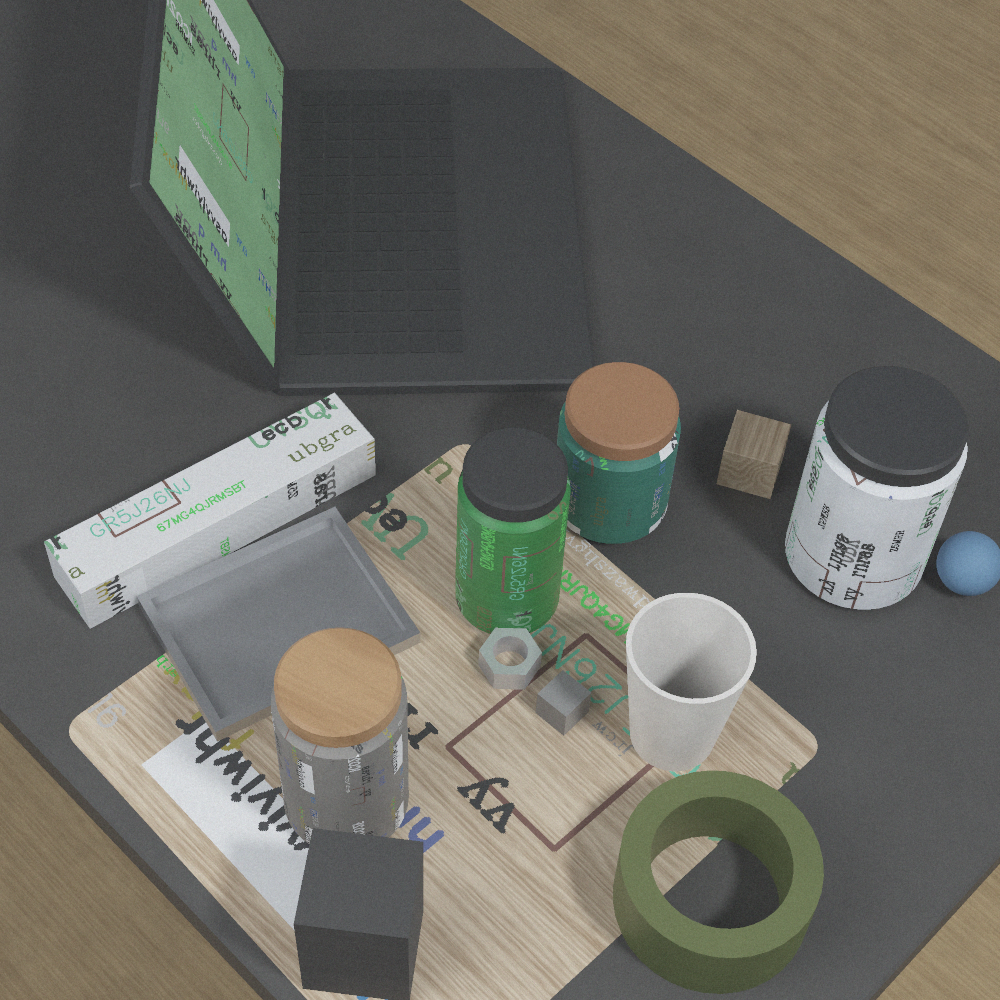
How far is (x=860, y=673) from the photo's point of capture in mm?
1089

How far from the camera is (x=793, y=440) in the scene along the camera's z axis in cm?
119.6

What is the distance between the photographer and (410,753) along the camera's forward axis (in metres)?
1.05

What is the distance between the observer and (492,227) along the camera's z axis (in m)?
1.29

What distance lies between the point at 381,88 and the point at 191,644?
19.69 inches

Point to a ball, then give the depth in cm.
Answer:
(969, 563), 109.7 cm

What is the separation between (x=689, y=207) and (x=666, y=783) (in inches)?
19.69

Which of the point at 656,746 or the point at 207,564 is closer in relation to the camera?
the point at 656,746

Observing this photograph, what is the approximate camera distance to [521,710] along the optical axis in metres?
1.07

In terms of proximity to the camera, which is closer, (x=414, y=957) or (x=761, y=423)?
(x=414, y=957)

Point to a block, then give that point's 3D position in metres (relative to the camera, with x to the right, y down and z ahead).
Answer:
(360, 914), at (-0.069, 0.205, 0.898)

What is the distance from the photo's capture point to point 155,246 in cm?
128.2

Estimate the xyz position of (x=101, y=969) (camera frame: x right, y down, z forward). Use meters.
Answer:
(-0.405, 0.477, 1.846)

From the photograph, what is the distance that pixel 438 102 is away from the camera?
4.472ft

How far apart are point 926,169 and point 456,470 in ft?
5.33

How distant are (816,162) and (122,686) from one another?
5.822 feet

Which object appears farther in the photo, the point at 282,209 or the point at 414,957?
the point at 282,209

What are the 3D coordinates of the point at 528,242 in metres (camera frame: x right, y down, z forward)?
(0.020, -0.181, 1.280)

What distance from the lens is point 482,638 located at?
109.5 centimetres
